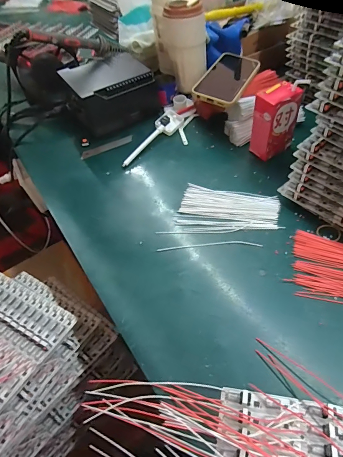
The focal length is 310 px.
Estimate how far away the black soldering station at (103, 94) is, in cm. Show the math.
Edges: (69, 108), (155, 78)
Actual span ≈ 16.3 cm
Apparent span = sqrt((155 - 69)^2 + (108 - 78)^2) = 91 px
Depth = focal length * actual span / apparent span = 310 * 16.3 / 91 = 55.5 cm
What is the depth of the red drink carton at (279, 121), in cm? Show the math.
Edges: (280, 82), (271, 158)
Actual span ≈ 12.3 cm
Apparent span = sqrt((280 - 271)^2 + (158 - 82)^2) = 77 px
Depth = focal length * actual span / apparent span = 310 * 12.3 / 77 = 49.5 cm
